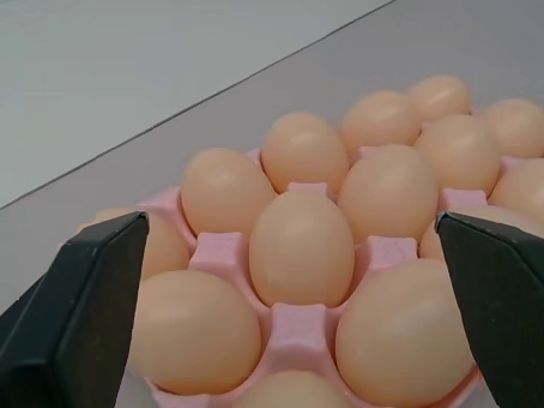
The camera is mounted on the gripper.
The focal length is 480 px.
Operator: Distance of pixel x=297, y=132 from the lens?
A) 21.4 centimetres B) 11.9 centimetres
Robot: A
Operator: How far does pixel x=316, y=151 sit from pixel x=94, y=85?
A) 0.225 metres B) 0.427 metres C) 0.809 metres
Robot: A
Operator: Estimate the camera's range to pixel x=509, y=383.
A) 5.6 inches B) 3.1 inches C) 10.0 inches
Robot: B
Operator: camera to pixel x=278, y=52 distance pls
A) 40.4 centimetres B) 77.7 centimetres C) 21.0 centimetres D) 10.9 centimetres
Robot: A
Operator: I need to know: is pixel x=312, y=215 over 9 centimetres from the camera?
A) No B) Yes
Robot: B
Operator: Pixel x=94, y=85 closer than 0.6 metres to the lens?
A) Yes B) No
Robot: A
